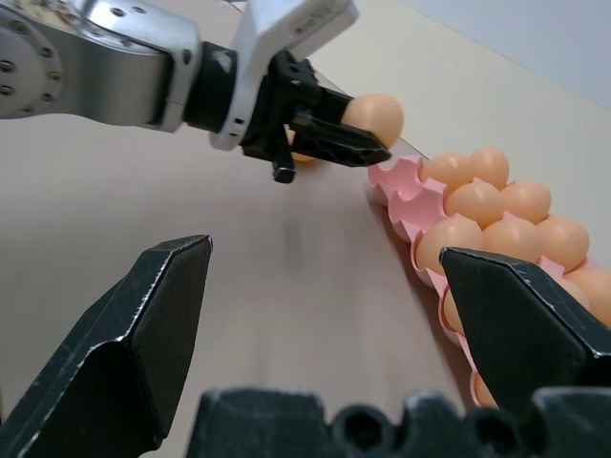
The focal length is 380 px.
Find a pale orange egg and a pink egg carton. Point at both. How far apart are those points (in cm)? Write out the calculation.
Pale orange egg: at (475, 200), depth ≈ 28.4 cm
Pink egg carton: at (412, 200), depth ≈ 30.8 cm
Gap in the image plane ≈ 4.1 cm
Depth gap = 30.8 − 28.4 = 2.4 cm
Straight-line distance = √(gap in the image plane² + depth gap²) = √(4.1² + 2.4²) = 4.8 cm
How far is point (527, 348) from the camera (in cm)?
6.9
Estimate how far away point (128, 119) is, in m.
0.21
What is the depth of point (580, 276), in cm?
24.5
